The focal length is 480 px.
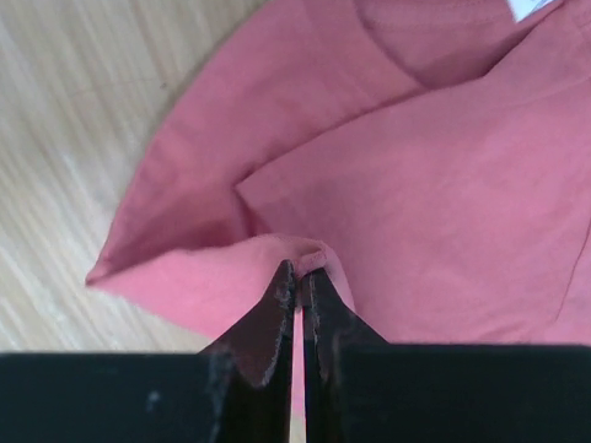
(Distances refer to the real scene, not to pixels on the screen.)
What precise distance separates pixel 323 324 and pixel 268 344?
0.015m

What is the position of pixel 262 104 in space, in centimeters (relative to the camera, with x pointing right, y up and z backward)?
(-1.5, 5.3, -21.9)

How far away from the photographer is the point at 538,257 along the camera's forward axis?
0.277 meters

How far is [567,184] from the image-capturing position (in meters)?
0.255

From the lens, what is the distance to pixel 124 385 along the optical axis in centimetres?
3.3

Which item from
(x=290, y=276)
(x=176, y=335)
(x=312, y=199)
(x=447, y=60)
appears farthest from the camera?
(x=176, y=335)

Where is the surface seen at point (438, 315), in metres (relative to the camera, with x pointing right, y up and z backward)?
(0.086, -0.057, -0.289)

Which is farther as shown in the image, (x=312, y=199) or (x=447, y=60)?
(x=312, y=199)

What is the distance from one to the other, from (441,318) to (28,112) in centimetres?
24.4

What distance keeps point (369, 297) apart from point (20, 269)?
185mm

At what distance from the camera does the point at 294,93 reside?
0.716 feet

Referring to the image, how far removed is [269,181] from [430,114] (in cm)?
8.3

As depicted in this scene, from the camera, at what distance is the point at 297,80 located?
0.706 feet

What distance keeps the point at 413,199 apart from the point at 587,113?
0.318ft

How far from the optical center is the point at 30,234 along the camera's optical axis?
0.240 meters

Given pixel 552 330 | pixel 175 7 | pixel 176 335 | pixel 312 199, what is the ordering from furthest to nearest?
pixel 552 330
pixel 176 335
pixel 312 199
pixel 175 7

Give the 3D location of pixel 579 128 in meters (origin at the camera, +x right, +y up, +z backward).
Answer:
(0.145, 0.048, -0.239)

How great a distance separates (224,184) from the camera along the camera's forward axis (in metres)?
0.232

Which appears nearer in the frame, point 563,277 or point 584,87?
point 584,87

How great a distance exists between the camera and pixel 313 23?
0.204 metres

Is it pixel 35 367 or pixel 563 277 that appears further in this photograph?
pixel 563 277

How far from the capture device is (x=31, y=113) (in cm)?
21.2

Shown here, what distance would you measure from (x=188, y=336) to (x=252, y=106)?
139 millimetres
